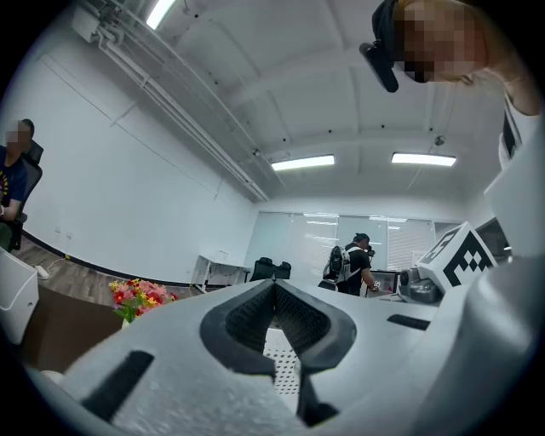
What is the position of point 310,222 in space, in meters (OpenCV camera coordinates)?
(0.908, 0.125, 2.955)

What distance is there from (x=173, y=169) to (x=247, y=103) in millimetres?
1977

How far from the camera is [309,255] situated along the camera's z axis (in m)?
2.671

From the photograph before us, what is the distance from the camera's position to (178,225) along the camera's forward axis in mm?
2112

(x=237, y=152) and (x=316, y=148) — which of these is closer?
(x=316, y=148)

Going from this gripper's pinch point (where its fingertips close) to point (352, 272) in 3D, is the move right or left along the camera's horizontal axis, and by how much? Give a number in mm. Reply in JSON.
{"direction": "right", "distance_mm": 797}

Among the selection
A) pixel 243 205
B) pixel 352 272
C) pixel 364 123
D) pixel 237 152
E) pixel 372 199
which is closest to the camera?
pixel 352 272

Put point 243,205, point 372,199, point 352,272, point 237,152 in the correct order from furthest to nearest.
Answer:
point 243,205
point 237,152
point 372,199
point 352,272

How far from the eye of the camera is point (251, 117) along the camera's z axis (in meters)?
2.410

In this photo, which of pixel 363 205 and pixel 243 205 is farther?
pixel 243 205

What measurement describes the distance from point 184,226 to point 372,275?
3.244 m

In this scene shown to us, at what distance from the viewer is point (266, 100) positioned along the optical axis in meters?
1.989

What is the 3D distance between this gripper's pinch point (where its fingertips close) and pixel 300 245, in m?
2.871

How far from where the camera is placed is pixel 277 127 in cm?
251.9

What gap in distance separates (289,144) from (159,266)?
12.028 feet

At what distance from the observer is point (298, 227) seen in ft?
9.975

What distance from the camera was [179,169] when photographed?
2.046m

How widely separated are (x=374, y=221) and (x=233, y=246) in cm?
334.8

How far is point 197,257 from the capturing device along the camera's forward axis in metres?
2.453

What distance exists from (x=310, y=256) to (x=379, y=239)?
4.833 feet

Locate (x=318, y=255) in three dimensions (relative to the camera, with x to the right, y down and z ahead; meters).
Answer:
(0.982, 0.803, 2.588)

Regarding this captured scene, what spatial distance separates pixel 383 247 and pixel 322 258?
4.145 feet

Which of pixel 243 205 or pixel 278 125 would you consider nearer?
pixel 278 125

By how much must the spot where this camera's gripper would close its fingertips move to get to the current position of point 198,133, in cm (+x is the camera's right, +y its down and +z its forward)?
(-128.4, -152.9, 172.5)

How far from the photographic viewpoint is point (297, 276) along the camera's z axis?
8.525 ft

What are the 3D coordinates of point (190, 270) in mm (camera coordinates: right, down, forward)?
(-1693, 1104, 2301)

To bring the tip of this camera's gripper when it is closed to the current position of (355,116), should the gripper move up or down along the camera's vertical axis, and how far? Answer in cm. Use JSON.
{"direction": "up", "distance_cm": 186.9}
